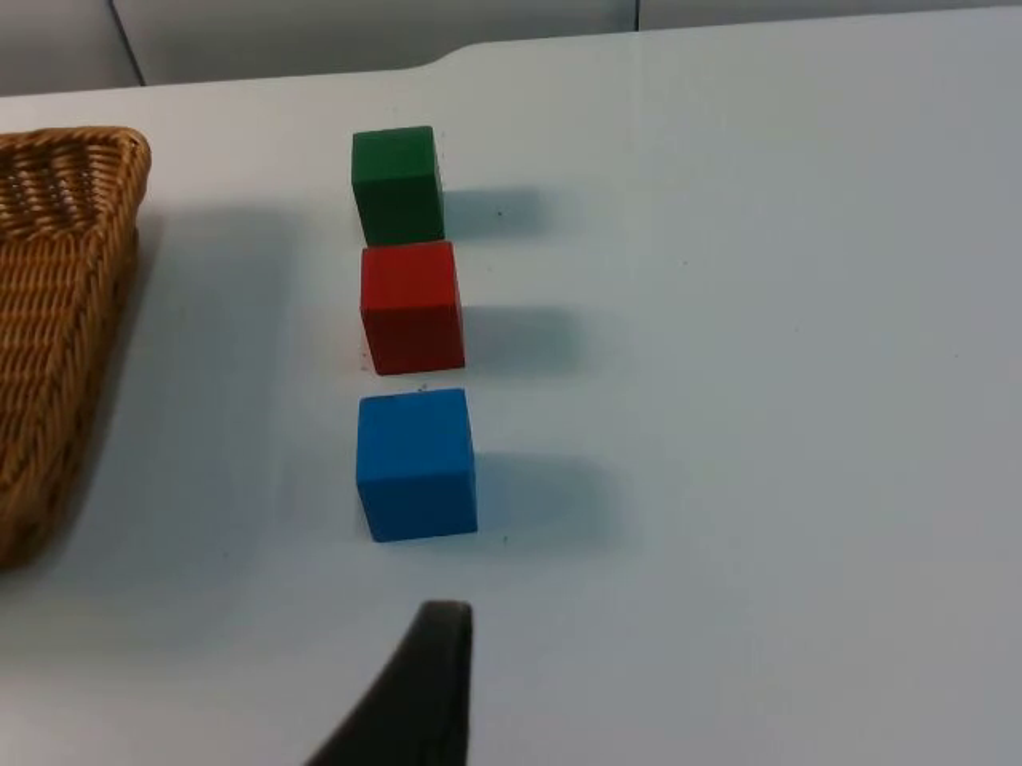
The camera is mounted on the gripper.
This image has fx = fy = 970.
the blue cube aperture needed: 49 millimeters
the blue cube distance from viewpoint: 413 millimeters
